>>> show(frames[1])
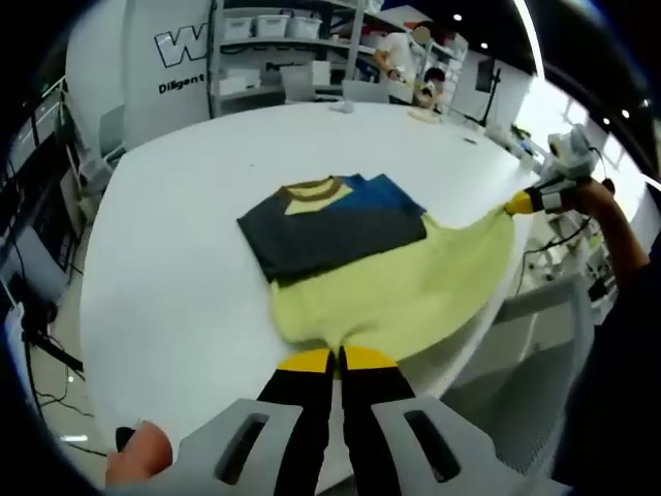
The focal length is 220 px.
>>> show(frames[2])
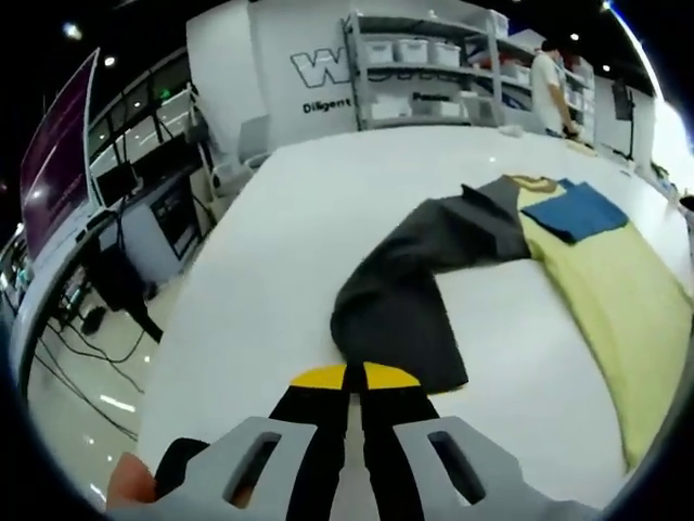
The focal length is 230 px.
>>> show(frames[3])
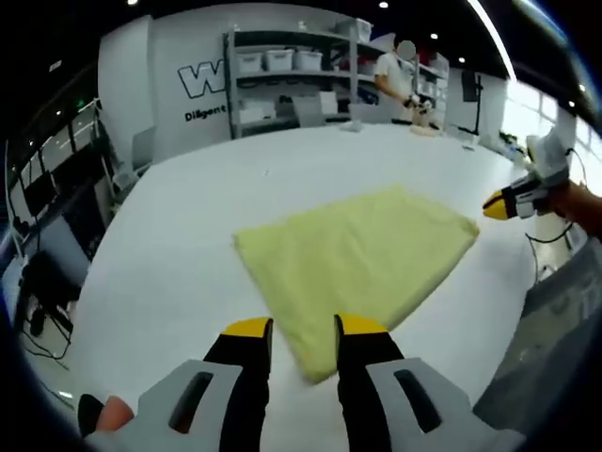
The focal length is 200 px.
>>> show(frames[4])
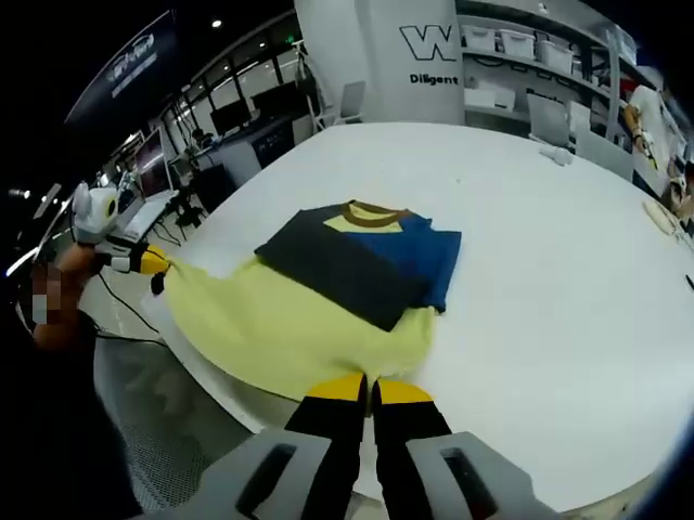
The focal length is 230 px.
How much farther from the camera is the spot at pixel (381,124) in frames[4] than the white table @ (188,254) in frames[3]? 65.4 centimeters
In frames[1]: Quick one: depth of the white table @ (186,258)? About 29.5 centimeters
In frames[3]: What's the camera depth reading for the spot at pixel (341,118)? About 224.9 centimeters
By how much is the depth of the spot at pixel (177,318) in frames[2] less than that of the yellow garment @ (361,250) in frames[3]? 7.5 centimeters
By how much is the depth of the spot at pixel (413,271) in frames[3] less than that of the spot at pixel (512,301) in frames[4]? 4.0 centimeters
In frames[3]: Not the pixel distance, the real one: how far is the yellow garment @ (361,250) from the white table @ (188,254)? About 25.4 centimeters
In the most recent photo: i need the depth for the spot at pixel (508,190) About 43.5 centimeters
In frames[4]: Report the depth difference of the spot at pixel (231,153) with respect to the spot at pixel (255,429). About 165.7 centimeters
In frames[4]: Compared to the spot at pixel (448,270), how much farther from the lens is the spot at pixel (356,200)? About 18.4 centimeters
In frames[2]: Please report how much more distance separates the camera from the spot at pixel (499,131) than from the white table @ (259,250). About 54.9 centimeters
